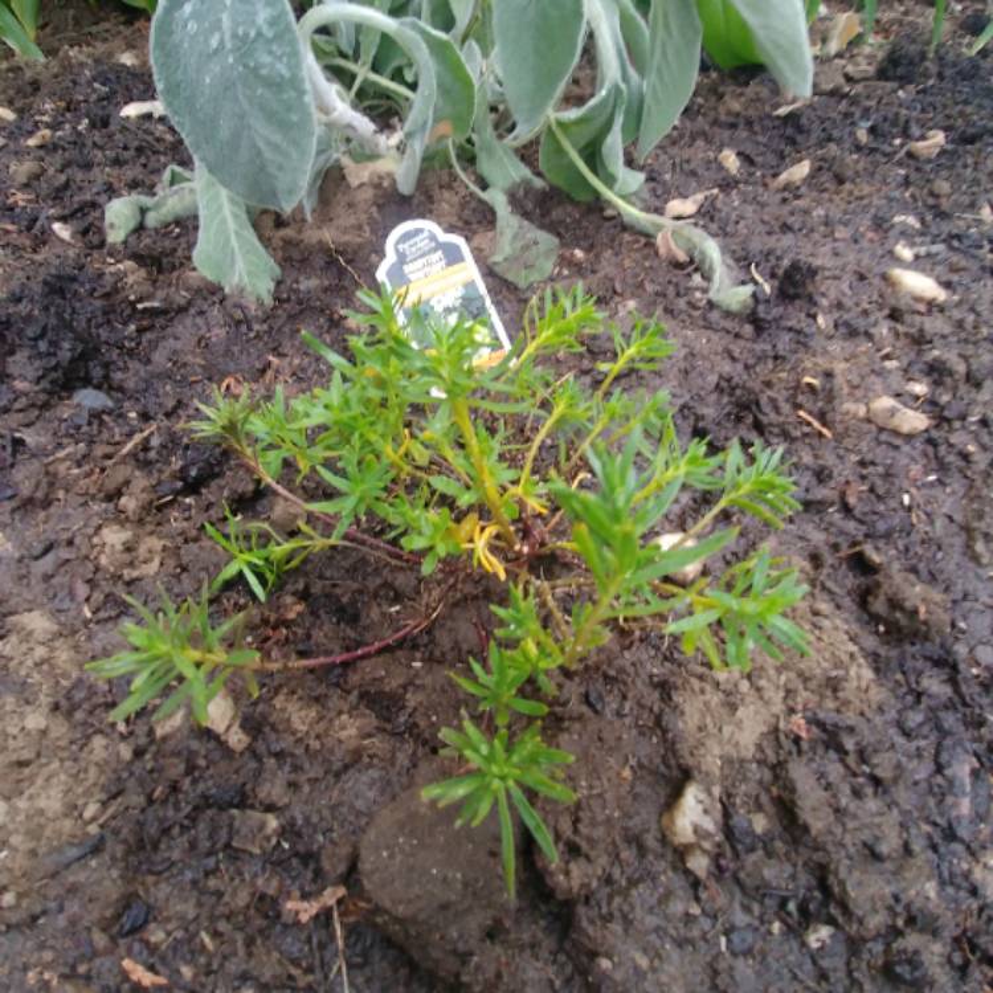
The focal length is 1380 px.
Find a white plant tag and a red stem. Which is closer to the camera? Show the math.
White plant tag: pixel (441, 283), depth ≈ 68.7 cm
Red stem: pixel (354, 652), depth ≈ 57.4 cm
Comparison: 57.4 < 68.7
Closer: red stem
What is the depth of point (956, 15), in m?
0.871
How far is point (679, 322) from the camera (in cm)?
69.6
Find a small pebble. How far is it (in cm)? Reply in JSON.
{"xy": [897, 416], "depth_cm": 64.3}
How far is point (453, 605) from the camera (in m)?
0.588
